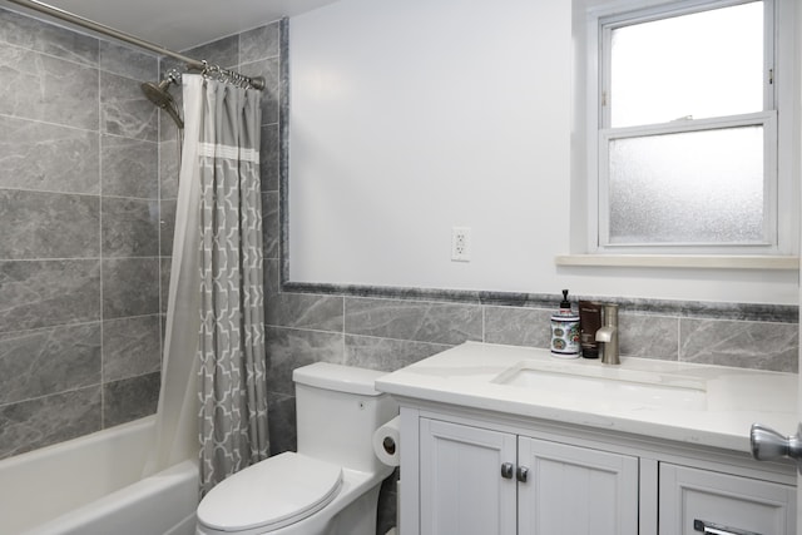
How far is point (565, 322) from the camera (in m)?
1.535
